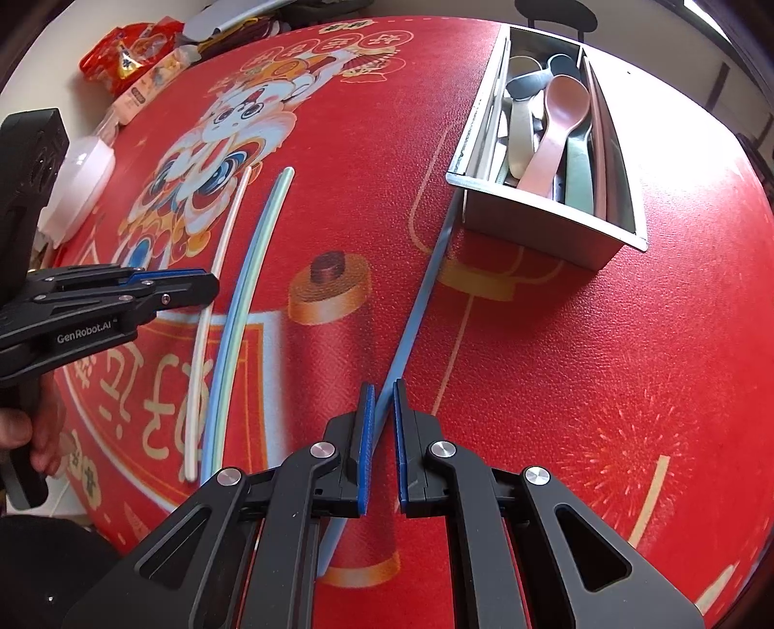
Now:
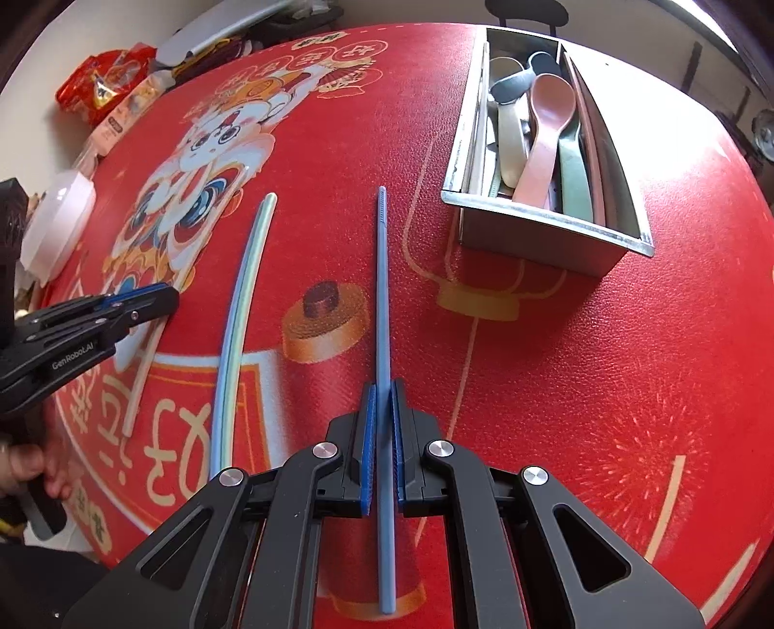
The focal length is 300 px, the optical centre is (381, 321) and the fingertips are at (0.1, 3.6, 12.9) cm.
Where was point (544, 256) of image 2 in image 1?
[543, 244]
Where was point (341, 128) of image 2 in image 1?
[361, 112]
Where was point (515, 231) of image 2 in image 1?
[516, 216]
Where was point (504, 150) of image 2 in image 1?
[513, 143]
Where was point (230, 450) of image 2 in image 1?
[226, 405]
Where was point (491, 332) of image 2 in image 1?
[485, 310]
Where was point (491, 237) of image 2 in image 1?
[492, 221]
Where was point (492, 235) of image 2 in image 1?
[493, 219]
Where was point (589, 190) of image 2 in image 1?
[593, 187]
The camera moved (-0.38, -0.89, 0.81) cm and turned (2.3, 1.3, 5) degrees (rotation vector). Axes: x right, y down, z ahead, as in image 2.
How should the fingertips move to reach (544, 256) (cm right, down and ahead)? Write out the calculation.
Match in image 1: (543, 244)
Lens distortion: noticeable, but triangulation still works here
With the camera's turn undone = (543, 244) rotated by (-2.3, -1.3, -5) degrees = (526, 244)
Shift in x = 526 - 544 = -18 px
Pixels from centre = 526 - 381 = 145 px
Depth = (focal length * move right - pixels from centre * move ahead) / shift = (300 * (-0.38) - 145 * 0.81) / (-18) = (-114 - 117.45) / (-18) = -231.45 / (-18) = 12.9 cm
Right of the camera ≈ 8.0 cm
Down from the camera ≈ -3.2 cm
Offset = (right, down, depth) - fingertips = (8.0, -3.2, 12.9) - (0.1, 3.6, 12.9) = (7.9, -6.8, 0.0) cm
Would closing now pinch that exact spot? no
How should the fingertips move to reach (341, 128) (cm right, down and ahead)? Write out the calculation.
Match in image 1: (361, 112)
Lens distortion: too large to triangulate
Depth by eye ≈ 19.6 cm
Right of the camera ≈ -3.1 cm
Down from the camera ≈ -15.0 cm
Offset = (right, down, depth) - fingertips = (-3.1, -15.0, 19.6) - (0.1, 3.6, 12.9) = (-3.2, -18.6, 6.7) cm
Would closing now pinch that exact spot? no
